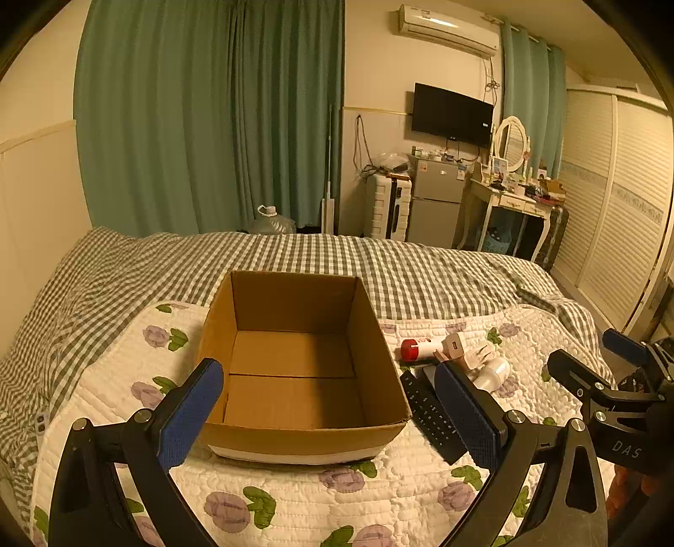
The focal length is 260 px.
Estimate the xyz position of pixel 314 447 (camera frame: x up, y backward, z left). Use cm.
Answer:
(-13.4, -18.7, 1.1)

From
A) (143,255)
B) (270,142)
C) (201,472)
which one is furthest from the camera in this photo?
(270,142)

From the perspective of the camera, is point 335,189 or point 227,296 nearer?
point 227,296

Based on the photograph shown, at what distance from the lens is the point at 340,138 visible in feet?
6.145

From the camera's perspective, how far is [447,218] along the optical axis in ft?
5.956

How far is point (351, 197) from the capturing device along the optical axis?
214.6 cm

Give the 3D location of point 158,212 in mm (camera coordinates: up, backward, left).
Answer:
(400, -1131, 901)

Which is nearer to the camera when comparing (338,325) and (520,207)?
(338,325)

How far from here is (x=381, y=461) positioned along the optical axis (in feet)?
0.804

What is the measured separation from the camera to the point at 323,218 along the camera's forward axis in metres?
2.278

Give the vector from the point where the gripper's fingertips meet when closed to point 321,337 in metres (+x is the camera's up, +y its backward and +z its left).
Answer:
(-0.043, -0.269, 0.009)

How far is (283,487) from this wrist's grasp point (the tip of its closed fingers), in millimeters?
184

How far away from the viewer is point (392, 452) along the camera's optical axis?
25.8 centimetres

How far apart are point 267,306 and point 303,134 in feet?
6.581

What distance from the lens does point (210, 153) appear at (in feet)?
5.042

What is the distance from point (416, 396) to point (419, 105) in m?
2.117

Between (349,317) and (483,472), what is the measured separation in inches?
11.77

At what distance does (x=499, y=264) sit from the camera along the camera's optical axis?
22.85 inches

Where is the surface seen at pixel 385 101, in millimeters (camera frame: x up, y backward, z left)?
(1498, -1656, -469)

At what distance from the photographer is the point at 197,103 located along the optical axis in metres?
1.204

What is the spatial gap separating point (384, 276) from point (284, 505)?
42.9cm

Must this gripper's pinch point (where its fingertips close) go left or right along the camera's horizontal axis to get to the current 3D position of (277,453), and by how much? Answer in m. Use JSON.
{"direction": "left", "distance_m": 0.043}

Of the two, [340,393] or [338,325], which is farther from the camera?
[338,325]

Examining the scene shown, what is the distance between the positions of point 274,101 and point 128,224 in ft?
5.159

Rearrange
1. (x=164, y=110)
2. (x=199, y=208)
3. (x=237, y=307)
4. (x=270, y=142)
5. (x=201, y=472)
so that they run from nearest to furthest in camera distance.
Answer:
(x=201, y=472)
(x=237, y=307)
(x=164, y=110)
(x=199, y=208)
(x=270, y=142)

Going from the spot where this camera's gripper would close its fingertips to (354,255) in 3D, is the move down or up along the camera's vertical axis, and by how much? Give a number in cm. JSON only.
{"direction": "up", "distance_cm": 10.6}

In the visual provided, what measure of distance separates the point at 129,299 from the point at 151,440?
432mm
